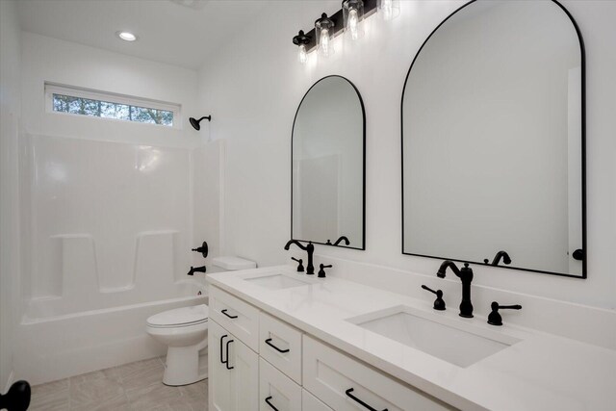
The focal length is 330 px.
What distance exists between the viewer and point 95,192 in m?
3.09

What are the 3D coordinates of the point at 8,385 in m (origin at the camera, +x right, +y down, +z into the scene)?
(-1.98, 1.19, 2.20)

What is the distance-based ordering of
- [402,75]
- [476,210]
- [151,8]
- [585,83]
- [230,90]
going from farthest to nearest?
1. [230,90]
2. [151,8]
3. [402,75]
4. [476,210]
5. [585,83]

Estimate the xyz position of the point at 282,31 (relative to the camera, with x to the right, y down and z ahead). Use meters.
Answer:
(-0.17, -1.19, 2.28)

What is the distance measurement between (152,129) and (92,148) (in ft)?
1.89

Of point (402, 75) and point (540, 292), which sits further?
point (402, 75)

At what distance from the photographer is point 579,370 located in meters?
0.78

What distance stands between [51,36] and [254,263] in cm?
263

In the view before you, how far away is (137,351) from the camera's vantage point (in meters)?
2.86

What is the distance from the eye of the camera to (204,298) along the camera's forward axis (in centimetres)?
314

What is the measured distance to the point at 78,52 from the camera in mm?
3012

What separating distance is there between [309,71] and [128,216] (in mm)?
2305

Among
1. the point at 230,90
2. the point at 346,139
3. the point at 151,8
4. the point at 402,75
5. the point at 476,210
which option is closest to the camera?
the point at 476,210

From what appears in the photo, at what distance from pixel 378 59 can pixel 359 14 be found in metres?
0.26

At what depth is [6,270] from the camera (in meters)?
2.17

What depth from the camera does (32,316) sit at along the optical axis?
104 inches

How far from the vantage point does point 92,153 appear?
3.07 m

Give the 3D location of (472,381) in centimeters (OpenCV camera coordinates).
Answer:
(35, 37, 70)

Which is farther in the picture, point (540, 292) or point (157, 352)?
point (157, 352)

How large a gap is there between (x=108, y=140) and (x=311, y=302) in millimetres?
2846

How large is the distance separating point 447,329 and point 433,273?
0.84 feet

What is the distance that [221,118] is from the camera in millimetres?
3086

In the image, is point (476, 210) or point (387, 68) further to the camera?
point (387, 68)
